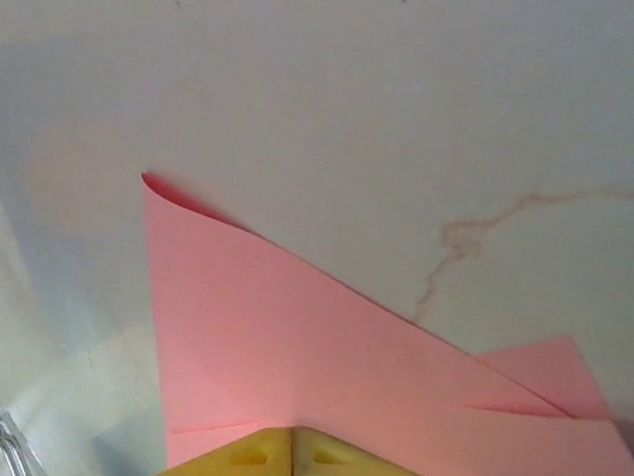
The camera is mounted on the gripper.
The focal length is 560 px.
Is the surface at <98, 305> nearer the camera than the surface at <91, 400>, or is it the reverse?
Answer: the surface at <98, 305>
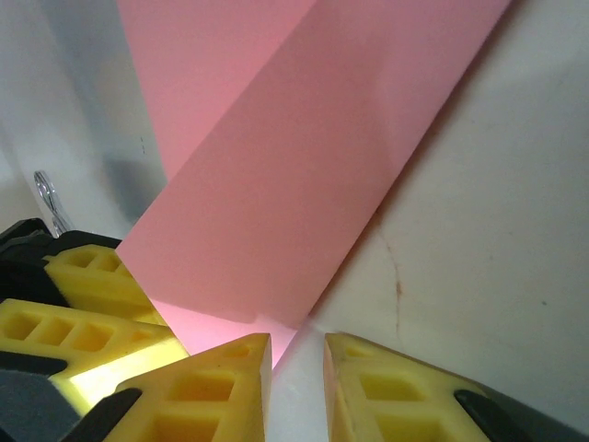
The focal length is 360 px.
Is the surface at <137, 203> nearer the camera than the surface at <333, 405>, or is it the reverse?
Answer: the surface at <333, 405>
